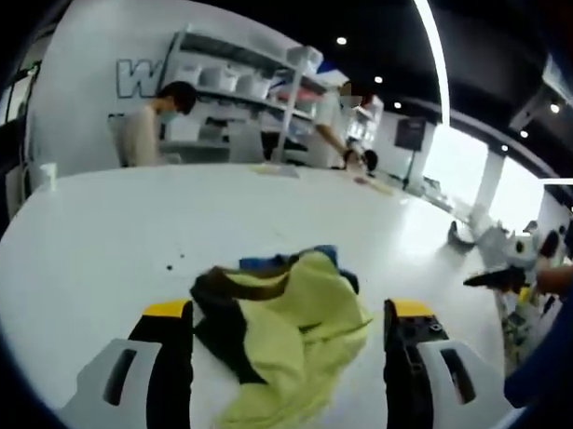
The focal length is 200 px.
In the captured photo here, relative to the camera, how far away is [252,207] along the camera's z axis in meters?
0.515

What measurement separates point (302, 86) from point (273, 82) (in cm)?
46.7

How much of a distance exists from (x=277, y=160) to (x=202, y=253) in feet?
7.370

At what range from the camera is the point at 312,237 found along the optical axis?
0.445 m

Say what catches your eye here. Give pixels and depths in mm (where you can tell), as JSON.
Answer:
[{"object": "seated person", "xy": [154, 121], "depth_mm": 836}, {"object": "white table", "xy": [126, 224], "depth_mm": 300}, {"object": "paper cup", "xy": [44, 176]}, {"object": "crumpled garment", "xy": [293, 317], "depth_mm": 195}]

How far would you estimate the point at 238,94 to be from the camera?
172.2 cm

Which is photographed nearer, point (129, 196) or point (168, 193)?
point (129, 196)

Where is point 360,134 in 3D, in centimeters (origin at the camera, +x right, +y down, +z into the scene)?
(165.9, -181.4, 401.9)

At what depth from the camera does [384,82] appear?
11.831 feet

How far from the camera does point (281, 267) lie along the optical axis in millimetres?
274

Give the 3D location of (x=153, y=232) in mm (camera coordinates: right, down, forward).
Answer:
(-248, 33, 309)

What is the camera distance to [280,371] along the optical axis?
132mm

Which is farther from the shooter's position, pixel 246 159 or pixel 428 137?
pixel 428 137

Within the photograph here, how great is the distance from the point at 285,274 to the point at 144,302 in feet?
0.636

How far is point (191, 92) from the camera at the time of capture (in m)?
0.961

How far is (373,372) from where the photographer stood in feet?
0.533

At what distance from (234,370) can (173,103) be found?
50.72 inches

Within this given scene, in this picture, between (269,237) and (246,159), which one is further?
(246,159)
